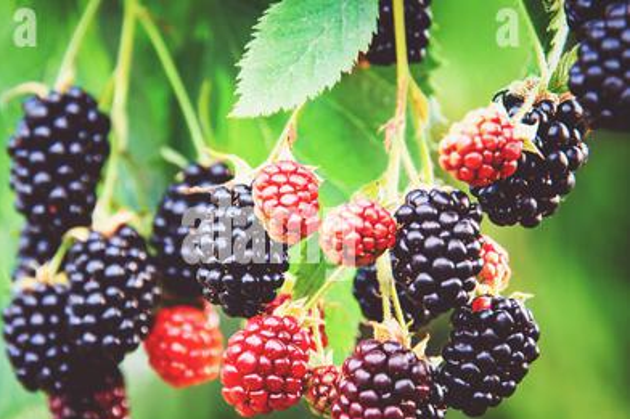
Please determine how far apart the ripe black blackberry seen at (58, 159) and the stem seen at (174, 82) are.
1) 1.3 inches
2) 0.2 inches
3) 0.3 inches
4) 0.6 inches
1
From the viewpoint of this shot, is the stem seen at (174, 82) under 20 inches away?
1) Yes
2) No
1
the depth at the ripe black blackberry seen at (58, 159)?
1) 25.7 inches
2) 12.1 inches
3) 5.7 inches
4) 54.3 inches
2
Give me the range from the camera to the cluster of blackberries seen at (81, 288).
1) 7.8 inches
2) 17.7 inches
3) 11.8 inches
3
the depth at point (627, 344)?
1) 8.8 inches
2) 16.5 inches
2
